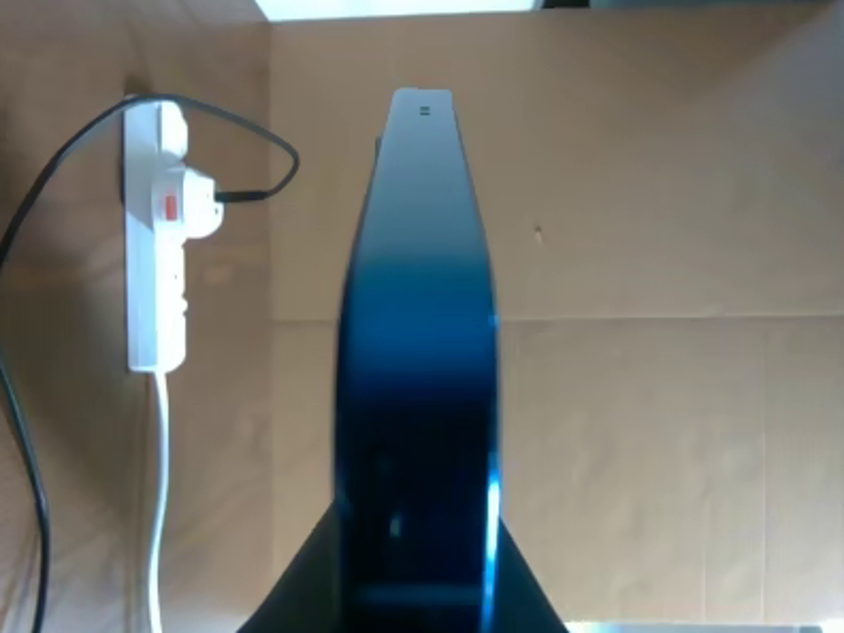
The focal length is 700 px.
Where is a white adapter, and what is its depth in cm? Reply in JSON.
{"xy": [173, 212], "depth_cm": 49.5}
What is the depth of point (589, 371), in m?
0.925
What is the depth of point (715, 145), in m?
0.909
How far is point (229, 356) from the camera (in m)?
0.772
